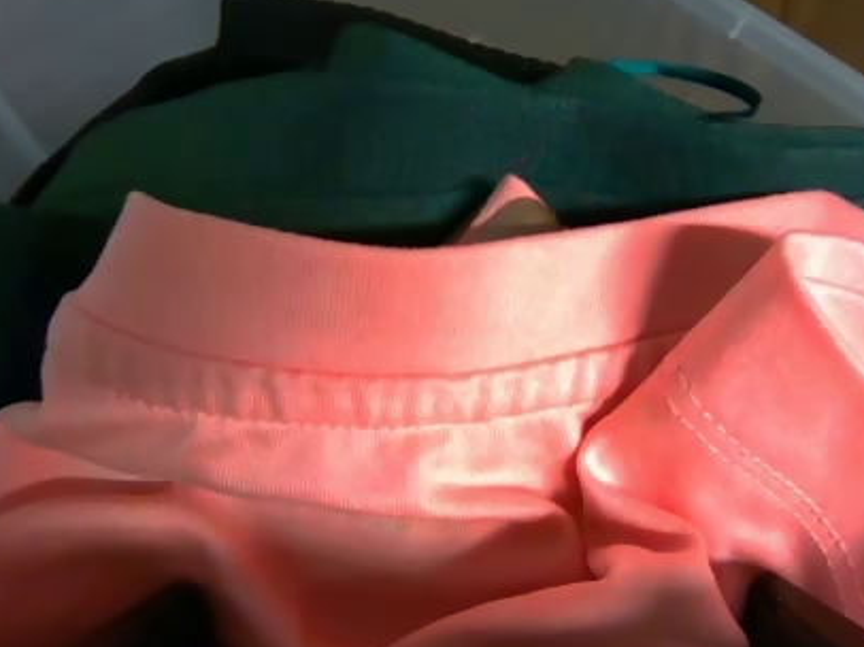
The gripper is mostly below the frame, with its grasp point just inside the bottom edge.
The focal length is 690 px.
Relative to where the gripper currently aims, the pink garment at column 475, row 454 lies 0.003 metres to the right and 0.026 metres up.
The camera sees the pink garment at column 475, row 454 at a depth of 0.085 metres.
